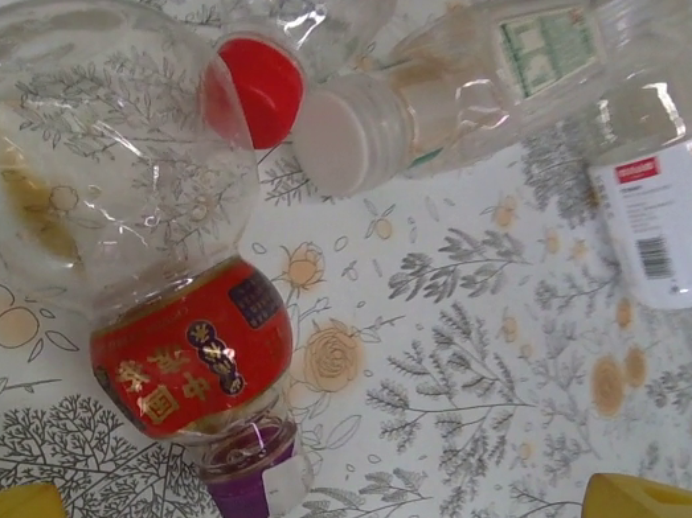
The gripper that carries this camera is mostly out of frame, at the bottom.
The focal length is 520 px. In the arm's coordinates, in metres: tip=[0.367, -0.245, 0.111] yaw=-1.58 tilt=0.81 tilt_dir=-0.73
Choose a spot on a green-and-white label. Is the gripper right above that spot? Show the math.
Green-and-white label: pixel (548, 45)
Spot straight below the gripper: (191, 461)
Offset right in the picture ~ 0.140 m
Offset up in the picture ~ 0.160 m
Picture right, in the arm's axes = (cos(yaw), sin(yaw)) = (cos(-1.58), sin(-1.58)) = (-0.009, -1.000)
Picture up, in the arm's axes = (-sin(yaw), cos(yaw)) = (1.000, -0.009)
Move = offset right * picture right + offset up * picture up = 0.140 * (-0.009, -1.000) + 0.160 * (1.000, -0.009) = (0.159, -0.141) m
New position = tip + move = (0.367, -0.245) + (0.159, -0.141) = (0.526, -0.386) m
Distance to move = sqrt(0.159**2 + (-0.141)**2) = 0.213 m
Lined up (within 0.02 m)? 0.213 >= 0.02, so no
